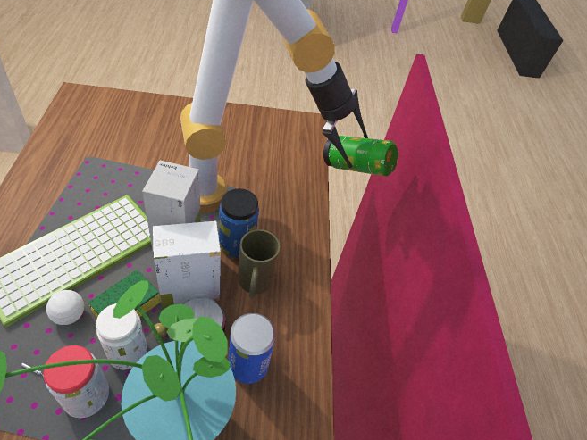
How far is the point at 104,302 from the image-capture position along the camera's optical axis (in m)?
0.754

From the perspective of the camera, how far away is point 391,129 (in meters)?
1.222

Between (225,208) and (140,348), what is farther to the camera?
(225,208)

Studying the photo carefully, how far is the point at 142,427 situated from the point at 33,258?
0.417 metres

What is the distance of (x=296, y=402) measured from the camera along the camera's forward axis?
2.412ft

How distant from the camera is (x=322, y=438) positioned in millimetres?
708

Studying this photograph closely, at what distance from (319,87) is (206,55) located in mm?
214

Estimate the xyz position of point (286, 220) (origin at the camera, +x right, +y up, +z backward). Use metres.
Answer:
(-0.016, -0.001, -0.966)

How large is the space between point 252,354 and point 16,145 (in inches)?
75.97

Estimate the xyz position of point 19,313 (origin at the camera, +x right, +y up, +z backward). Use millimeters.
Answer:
(-452, -154, -745)

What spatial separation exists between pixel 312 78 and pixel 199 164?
0.858ft

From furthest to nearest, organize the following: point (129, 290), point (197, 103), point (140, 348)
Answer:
1. point (197, 103)
2. point (140, 348)
3. point (129, 290)

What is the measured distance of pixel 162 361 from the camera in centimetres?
46.2

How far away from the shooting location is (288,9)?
68.1 cm

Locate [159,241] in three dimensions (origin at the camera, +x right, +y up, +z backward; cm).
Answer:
(-20.7, -3.3, -70.2)

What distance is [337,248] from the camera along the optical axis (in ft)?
6.552

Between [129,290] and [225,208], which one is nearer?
[129,290]

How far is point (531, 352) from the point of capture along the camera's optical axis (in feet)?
5.935

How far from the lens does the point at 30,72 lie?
8.101 ft

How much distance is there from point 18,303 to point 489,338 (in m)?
0.733

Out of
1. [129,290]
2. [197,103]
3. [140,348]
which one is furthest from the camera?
[197,103]

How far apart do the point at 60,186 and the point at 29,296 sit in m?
0.270

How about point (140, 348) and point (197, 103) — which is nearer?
point (140, 348)
